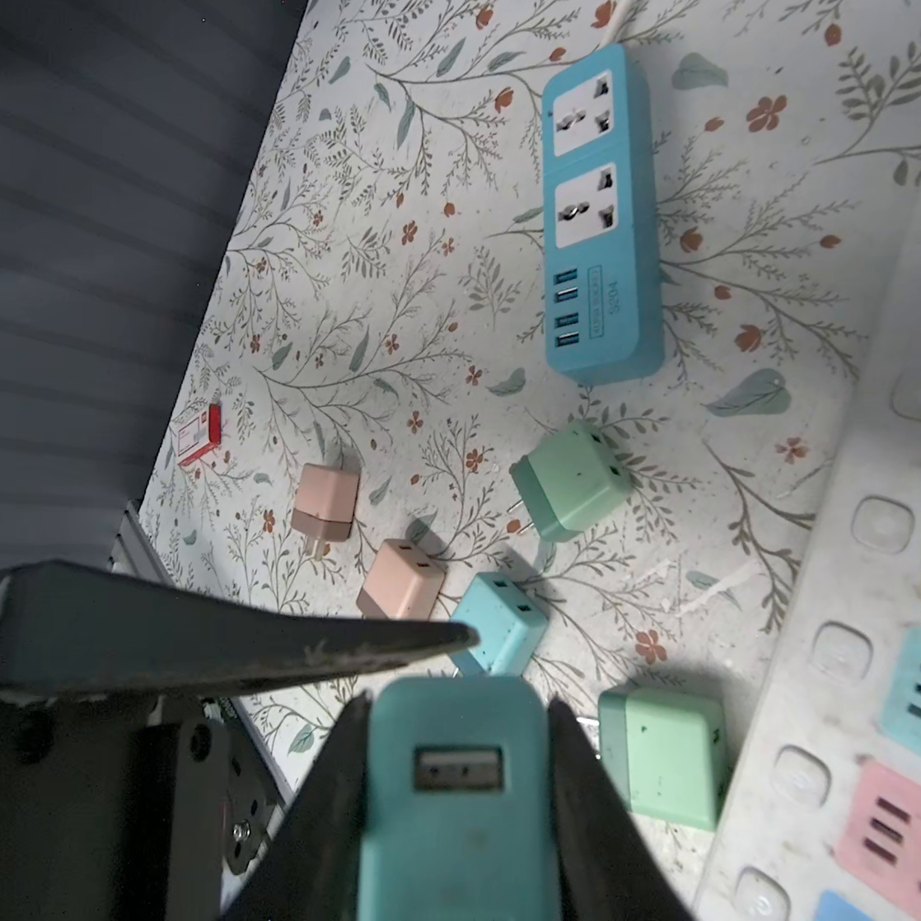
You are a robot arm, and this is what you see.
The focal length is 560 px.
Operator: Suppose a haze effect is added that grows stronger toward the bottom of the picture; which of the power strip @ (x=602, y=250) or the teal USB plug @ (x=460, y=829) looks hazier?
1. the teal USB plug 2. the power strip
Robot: 1. the teal USB plug
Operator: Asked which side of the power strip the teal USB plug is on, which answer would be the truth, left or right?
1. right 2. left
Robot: 2. left
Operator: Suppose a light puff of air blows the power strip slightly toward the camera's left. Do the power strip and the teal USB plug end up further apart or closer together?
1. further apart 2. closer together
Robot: 2. closer together
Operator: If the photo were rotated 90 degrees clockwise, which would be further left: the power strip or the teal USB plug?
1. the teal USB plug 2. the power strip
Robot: 1. the teal USB plug
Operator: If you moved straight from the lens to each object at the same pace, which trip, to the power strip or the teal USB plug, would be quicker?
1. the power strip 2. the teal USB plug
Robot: 2. the teal USB plug
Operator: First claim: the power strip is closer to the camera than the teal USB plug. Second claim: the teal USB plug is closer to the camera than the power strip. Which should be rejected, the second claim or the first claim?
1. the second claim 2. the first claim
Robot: 2. the first claim
